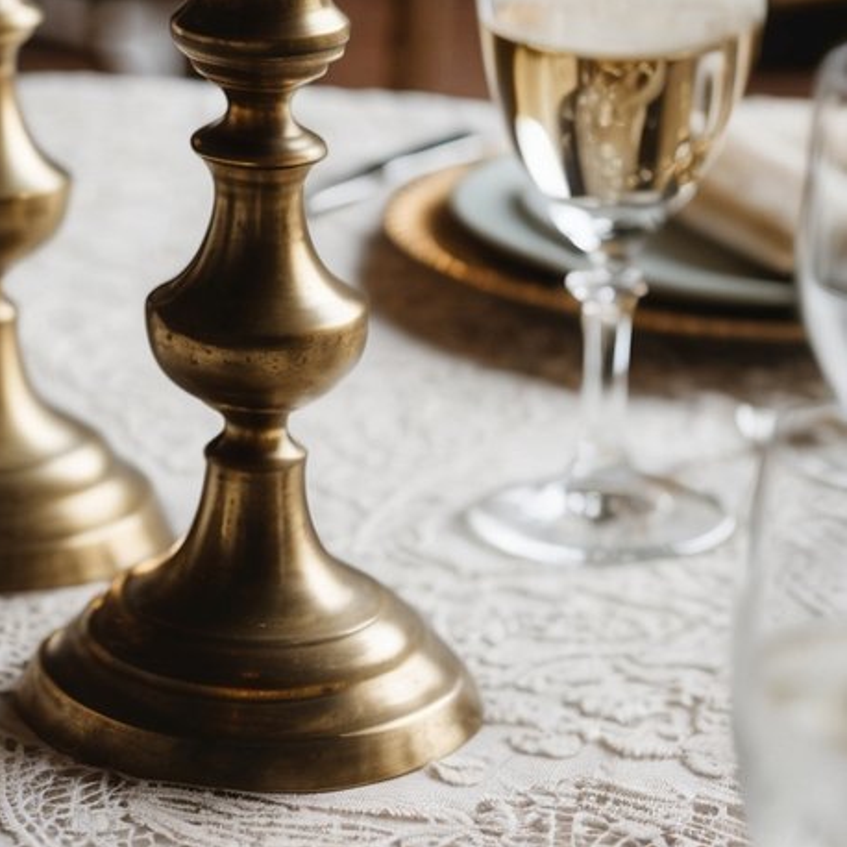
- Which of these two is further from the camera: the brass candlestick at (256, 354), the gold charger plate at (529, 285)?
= gold charger plate
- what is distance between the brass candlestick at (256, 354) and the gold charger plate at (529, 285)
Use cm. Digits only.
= 25.7
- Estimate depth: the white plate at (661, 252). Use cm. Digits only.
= 122.9
